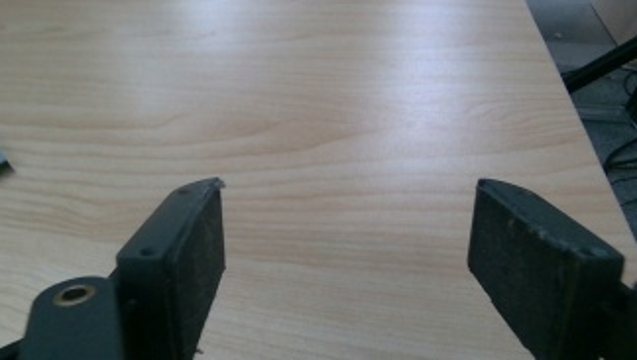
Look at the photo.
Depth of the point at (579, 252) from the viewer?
The camera is 7 cm from the point at (579, 252).
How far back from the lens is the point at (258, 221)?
Roughly 17 cm.
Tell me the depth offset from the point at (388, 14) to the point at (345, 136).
About -10 cm.
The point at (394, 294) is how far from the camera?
Maybe 15 cm.
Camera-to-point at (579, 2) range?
Its depth is about 190 cm.
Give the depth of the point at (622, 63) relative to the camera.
About 119 cm from the camera.
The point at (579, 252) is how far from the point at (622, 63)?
142 cm or so.
